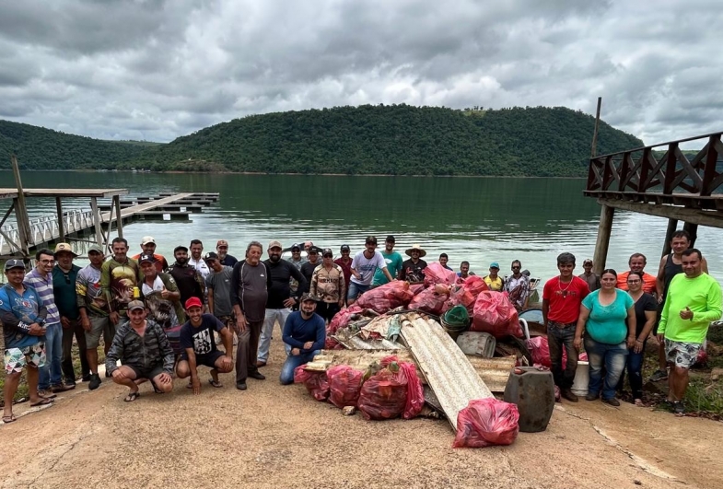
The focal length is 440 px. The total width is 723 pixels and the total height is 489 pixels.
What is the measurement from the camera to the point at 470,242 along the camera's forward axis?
969 inches

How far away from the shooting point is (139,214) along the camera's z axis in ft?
110

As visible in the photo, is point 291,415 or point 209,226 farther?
point 209,226

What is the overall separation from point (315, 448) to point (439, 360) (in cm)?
178

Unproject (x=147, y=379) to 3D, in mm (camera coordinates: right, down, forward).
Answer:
(-2395, 1517, 4961)

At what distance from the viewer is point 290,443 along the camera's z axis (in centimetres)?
382

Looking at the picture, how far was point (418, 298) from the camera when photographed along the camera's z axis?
253 inches

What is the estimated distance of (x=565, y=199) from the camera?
2152 inches

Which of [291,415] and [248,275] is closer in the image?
[291,415]

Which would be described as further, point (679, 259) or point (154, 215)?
point (154, 215)

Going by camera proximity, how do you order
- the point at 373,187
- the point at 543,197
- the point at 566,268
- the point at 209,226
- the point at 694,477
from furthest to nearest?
the point at 373,187 → the point at 543,197 → the point at 209,226 → the point at 566,268 → the point at 694,477

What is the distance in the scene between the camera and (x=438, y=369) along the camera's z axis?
4730mm

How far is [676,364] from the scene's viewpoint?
490 centimetres

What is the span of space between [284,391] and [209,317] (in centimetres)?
124

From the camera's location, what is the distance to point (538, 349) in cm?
546

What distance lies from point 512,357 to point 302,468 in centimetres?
285

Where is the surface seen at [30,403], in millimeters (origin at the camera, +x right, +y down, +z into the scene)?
(-3700, 1783, 4953)

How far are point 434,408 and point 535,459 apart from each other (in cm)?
110

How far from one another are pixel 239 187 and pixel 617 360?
66.8 meters

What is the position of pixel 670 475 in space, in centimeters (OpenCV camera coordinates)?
(248, 186, 356)

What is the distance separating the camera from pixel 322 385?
4914mm

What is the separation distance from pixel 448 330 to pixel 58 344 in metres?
4.62

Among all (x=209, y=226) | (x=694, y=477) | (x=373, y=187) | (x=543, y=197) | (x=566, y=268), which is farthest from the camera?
(x=373, y=187)
